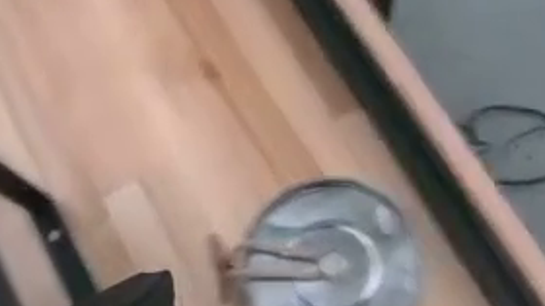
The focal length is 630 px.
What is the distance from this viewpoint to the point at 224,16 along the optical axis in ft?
1.325

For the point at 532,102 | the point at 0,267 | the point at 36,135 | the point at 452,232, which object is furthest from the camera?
the point at 532,102

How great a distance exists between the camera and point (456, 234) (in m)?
0.334

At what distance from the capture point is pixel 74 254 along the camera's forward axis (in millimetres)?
361

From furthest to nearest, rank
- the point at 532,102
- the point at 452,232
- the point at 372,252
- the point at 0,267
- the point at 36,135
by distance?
the point at 532,102 → the point at 36,135 → the point at 452,232 → the point at 372,252 → the point at 0,267

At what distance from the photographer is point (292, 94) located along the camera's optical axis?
38.2cm

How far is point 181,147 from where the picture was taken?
1.237 feet

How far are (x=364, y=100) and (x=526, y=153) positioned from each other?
3.212 ft

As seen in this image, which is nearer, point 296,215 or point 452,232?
point 296,215

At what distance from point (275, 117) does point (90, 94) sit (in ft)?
0.368

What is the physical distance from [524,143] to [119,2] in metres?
1.024

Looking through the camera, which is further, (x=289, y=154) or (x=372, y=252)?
(x=289, y=154)

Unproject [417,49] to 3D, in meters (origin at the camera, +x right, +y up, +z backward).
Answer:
(0.312, 0.220, -1.332)

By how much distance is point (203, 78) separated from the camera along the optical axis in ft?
1.282

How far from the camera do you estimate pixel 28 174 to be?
1.248 feet

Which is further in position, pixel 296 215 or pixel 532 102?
pixel 532 102

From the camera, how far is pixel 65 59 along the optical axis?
40.4 centimetres

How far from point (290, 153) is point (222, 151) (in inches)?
1.56

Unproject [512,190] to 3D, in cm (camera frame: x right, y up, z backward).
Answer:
(47.8, -7.3, -120.4)

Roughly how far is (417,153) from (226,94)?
0.392ft

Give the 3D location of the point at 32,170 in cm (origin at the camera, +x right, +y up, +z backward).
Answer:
(-13.7, -1.1, -38.1)

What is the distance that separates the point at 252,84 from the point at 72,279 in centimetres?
15.0

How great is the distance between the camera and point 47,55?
40.5 cm
